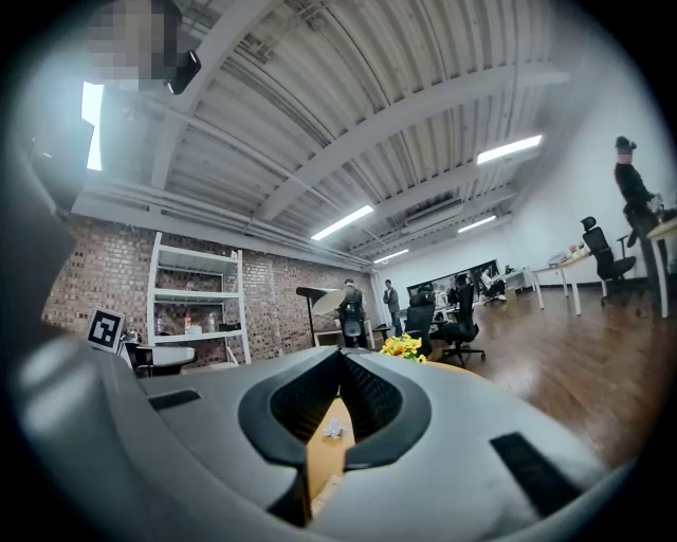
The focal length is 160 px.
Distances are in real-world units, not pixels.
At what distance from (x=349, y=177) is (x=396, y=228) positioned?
2520 millimetres

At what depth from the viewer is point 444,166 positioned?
2.292 meters

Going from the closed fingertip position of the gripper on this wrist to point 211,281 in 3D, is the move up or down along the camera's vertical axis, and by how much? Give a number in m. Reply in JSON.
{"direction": "down", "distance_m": 0.116}

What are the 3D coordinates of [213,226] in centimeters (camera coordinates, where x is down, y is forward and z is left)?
(-68.7, 211.4, 203.0)

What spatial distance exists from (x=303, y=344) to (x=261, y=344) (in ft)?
2.941

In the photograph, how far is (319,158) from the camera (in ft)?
5.830

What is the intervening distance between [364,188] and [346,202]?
1.477 feet

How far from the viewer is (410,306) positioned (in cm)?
207.4

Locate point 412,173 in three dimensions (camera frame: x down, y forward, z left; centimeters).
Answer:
(-166.9, 240.7, -124.1)

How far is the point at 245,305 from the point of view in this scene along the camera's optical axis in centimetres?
225.6

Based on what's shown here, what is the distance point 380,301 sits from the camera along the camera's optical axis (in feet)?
20.135

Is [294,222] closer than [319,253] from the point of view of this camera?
Yes

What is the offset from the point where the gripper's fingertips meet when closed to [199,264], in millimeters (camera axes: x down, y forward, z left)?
(-113, 1448, 1685)

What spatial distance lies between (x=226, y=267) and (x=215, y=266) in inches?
6.04

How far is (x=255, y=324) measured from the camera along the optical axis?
2277 millimetres

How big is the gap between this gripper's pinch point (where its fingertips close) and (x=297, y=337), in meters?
3.151

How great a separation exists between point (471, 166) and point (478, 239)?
302.2 cm

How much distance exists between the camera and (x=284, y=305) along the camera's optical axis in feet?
9.439

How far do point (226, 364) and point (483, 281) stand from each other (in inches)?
259.61

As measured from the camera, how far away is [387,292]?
4.234m

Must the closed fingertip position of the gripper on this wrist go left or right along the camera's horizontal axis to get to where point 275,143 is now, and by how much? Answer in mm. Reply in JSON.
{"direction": "left", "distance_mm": 750}

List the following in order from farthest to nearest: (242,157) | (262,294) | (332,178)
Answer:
(262,294), (332,178), (242,157)

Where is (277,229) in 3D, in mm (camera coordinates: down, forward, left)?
(-680, 2582, 1071)

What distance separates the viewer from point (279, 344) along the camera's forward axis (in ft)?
8.230

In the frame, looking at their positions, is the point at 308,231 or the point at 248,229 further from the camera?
the point at 308,231

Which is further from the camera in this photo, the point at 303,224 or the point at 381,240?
the point at 381,240

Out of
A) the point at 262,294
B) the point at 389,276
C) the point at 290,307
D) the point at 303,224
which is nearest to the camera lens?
the point at 262,294
